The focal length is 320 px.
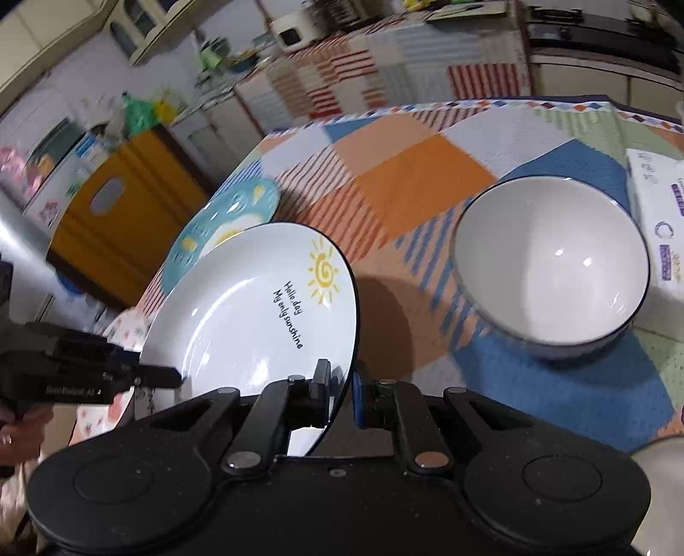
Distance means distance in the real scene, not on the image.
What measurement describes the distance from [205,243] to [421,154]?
31.0 cm

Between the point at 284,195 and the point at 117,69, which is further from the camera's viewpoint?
the point at 117,69

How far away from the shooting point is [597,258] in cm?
14.5

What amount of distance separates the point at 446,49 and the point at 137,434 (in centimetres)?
120.0

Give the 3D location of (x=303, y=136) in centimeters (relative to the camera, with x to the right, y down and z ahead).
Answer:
(-6.0, -27.6, 50.2)

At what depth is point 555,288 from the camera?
175 millimetres

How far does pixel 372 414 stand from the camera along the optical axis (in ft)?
0.310

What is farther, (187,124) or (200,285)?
(187,124)

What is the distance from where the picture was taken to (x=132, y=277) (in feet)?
1.983

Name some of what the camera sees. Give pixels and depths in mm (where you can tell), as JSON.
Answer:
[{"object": "orange cabinet", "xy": [116, 222], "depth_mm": 564}, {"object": "white packet", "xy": [658, 222]}, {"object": "teal fried-egg plate", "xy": [222, 222], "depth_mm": 430}, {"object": "white ribbed bowl", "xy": [552, 265], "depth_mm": 178}, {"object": "white sun plate", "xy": [257, 308], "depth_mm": 215}]

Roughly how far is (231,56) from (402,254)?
6.818 feet

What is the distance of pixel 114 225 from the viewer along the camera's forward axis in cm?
56.2

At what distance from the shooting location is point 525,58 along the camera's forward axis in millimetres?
670

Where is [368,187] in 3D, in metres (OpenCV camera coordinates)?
(0.033, -0.119, 0.336)

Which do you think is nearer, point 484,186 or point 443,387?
point 443,387

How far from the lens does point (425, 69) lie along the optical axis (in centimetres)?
89.7

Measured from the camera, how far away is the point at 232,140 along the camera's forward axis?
1723 millimetres

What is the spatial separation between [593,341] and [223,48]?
227.2cm
